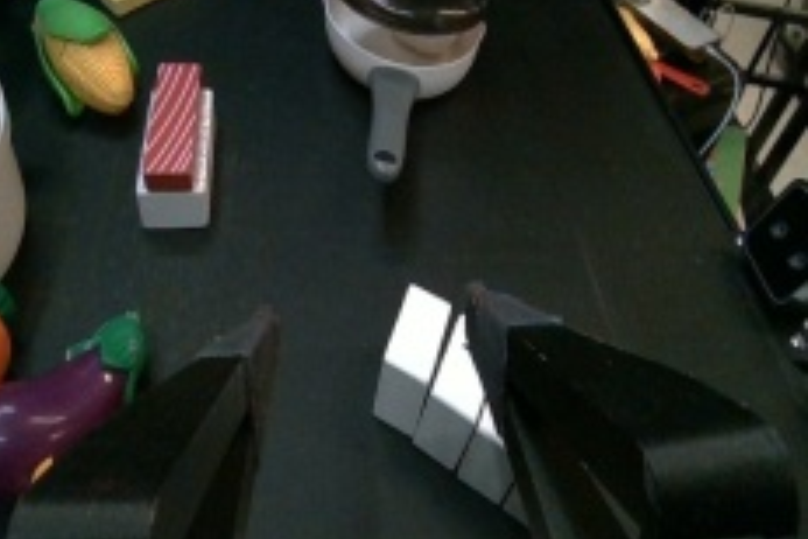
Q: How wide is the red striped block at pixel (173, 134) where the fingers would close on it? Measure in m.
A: About 0.027 metres.
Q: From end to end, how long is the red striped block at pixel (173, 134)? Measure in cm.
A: About 7.4 centimetres.
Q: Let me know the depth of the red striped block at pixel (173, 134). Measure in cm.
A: About 30.5 centimetres.
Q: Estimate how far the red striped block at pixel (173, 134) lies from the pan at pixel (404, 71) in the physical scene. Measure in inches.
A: About 5.6 inches.
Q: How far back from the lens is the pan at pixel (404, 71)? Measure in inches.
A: About 13.5 inches.
